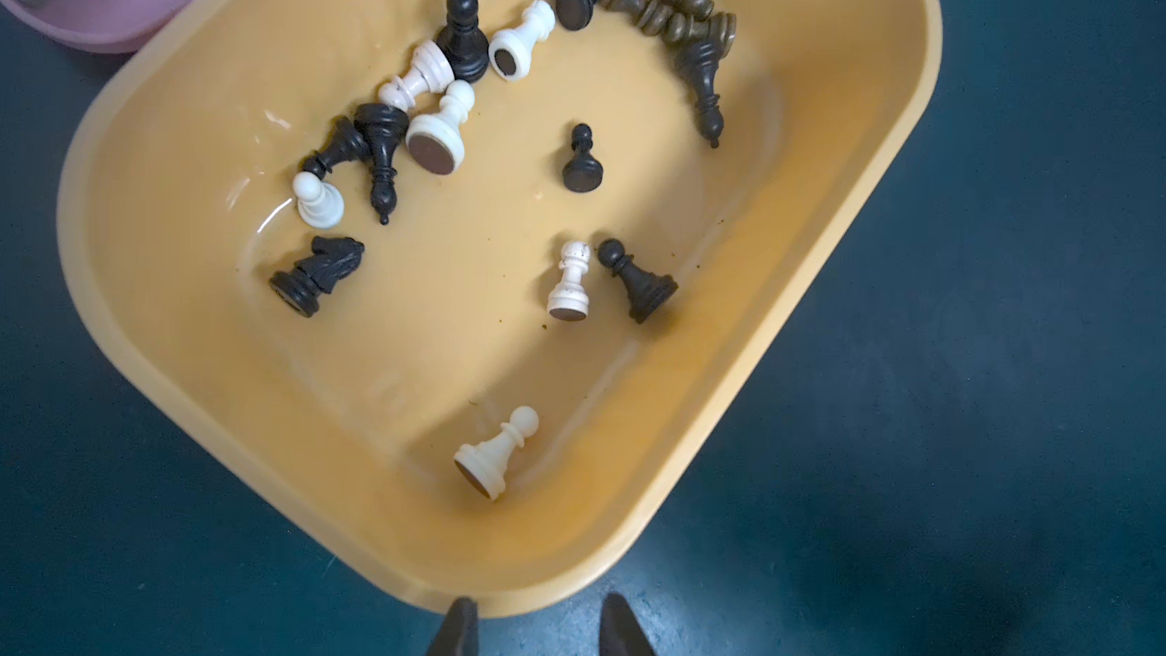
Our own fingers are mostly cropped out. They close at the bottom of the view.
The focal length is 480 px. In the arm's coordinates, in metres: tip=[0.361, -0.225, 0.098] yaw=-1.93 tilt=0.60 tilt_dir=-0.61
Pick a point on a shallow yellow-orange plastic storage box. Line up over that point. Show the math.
Shallow yellow-orange plastic storage box: pixel (337, 403)
Where the gripper would land: (522, 594)
Gap right in the picture ≈ -0.057 m
Gap up in the picture ≈ 0.045 m
Picture right, in the arm's axes = (cos(yaw), sin(yaw)) = (cos(-1.93), sin(-1.93)) = (-0.352, -0.936)
Picture up, in the arm's axes = (-sin(yaw), cos(yaw)) = (0.936, -0.352)
Move = gap right × picture right + gap up × picture up = -0.057 × (-0.352, -0.936) + 0.045 × (0.936, -0.352) = (0.062, 0.038) m
New position = tip + move = (0.361, -0.225) + (0.062, 0.038) = (0.423, -0.187) m
Distance to move = √(0.062² + 0.038²) = 0.073 m
Lined up before the move (within 0.02 m)? 0.073 ≥ 0.02, so no
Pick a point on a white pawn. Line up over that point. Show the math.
White pawn: pixel (484, 459)
Where the gripper would land: (522, 594)
Gap right in the picture ≈ -0.007 m
Gap up in the picture ≈ 0.027 m
Picture right, in the arm's axes = (cos(yaw), sin(yaw)) = (cos(-1.93), sin(-1.93)) = (-0.352, -0.936)
Picture up, in the arm's axes = (-sin(yaw), cos(yaw)) = (0.936, -0.352)
Move = gap right × picture right + gap up × picture up = -0.007 × (-0.352, -0.936) + 0.027 × (0.936, -0.352) = (0.028, -0.003) m
New position = tip + move = (0.361, -0.225) + (0.028, -0.003) = (0.389, -0.228) m
Distance to move = √(0.028² + (-0.003)²) = 0.028 m
Lined up before the move (within 0.02 m)? 0.028 ≥ 0.02, so no
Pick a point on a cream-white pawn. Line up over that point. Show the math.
Cream-white pawn: pixel (318, 196)
Where the gripper would land: (522, 594)
Gap right in the picture ≈ -0.064 m
Gap up in the picture ≈ 0.110 m
Picture right, in the arm's axes = (cos(yaw), sin(yaw)) = (cos(-1.93), sin(-1.93)) = (-0.352, -0.936)
Picture up, in the arm's axes = (-sin(yaw), cos(yaw)) = (0.936, -0.352)
Move = gap right × picture right + gap up × picture up = -0.064 × (-0.352, -0.936) + 0.110 × (0.936, -0.352) = (0.125, 0.021) m
New position = tip + move = (0.361, -0.225) + (0.125, 0.021) = (0.486, -0.204) m
Distance to move = √(0.125² + 0.021²) = 0.127 m
Lined up before the move (within 0.02 m)? 0.127 ≥ 0.02, so no
